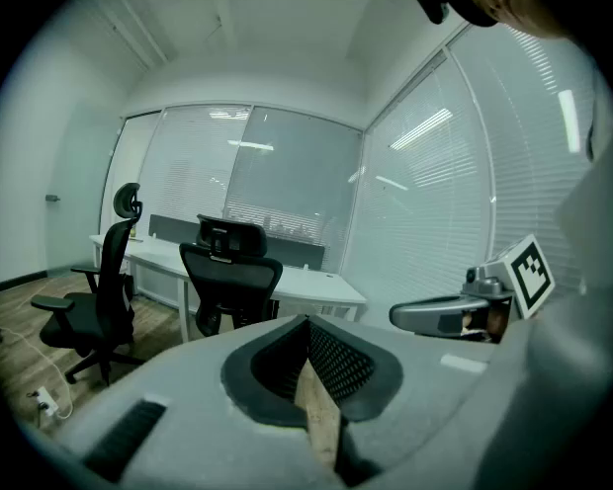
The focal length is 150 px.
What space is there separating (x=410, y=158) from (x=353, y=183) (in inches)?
30.18

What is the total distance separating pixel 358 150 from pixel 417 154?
94.2 centimetres

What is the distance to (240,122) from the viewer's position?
1.26 metres

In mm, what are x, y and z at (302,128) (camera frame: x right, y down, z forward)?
(-49, -1247, 1364)

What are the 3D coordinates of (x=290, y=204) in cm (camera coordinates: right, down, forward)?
(-15.9, -40.1, 142.2)

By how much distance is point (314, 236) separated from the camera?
1483 mm

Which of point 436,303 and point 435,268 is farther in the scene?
point 435,268

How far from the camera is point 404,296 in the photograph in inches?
26.75

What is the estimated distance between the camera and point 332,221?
1.50m

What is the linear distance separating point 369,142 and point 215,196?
168.5cm

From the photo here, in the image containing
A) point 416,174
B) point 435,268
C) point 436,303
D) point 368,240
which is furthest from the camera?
point 368,240

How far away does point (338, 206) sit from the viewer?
149.1 cm

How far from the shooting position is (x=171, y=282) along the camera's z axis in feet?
4.26

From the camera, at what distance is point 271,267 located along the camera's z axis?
0.67 meters

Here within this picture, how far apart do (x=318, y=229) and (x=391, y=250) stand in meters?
0.77

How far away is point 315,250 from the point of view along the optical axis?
1465 mm

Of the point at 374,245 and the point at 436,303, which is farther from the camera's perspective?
the point at 374,245

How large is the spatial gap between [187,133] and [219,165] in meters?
0.66

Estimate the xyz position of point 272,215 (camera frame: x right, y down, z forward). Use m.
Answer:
(-0.330, -0.283, 1.409)

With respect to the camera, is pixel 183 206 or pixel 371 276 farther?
pixel 183 206

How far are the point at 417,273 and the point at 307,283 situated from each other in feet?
2.40

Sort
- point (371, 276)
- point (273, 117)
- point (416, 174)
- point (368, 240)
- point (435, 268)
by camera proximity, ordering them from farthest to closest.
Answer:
point (273, 117) > point (368, 240) > point (371, 276) > point (416, 174) > point (435, 268)

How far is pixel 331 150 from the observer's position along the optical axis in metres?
1.43
